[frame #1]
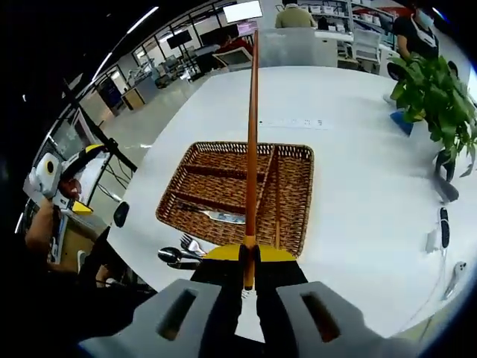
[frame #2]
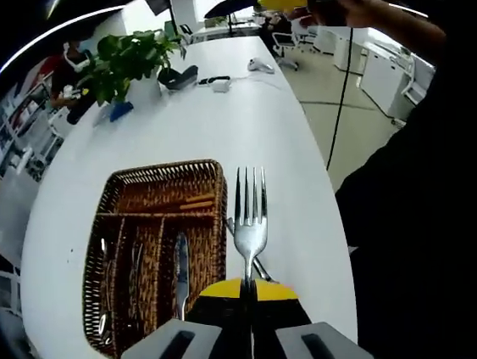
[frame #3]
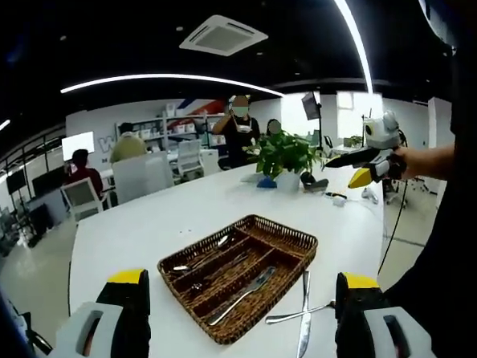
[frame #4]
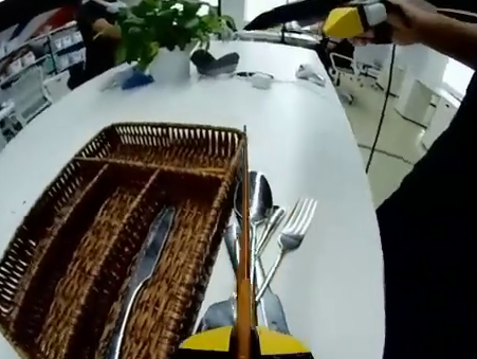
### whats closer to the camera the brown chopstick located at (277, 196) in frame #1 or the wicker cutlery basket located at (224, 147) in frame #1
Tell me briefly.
Looks like the brown chopstick.

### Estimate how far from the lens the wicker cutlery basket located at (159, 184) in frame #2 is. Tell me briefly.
13.2 in, roughly.

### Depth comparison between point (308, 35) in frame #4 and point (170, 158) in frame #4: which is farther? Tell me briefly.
Probably point (308, 35) in frame #4.

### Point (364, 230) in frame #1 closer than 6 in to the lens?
No

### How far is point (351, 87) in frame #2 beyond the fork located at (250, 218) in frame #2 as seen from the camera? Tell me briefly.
Just about 72.8 in.

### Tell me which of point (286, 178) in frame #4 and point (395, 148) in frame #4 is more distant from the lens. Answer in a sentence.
My answer is point (395, 148) in frame #4.

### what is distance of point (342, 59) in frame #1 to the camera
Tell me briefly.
75.4 in from the camera.

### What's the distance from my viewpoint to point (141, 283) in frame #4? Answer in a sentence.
It's roughly 7.3 in from the lens.

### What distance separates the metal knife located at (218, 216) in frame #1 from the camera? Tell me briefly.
Somewhere near 13.9 in.

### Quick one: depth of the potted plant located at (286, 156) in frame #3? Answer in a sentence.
The camera is 30.9 in from the potted plant located at (286, 156) in frame #3.

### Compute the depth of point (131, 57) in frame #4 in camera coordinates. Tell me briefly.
21.1 in, roughly.

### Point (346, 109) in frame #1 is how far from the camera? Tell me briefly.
Somewhere near 19.4 in.

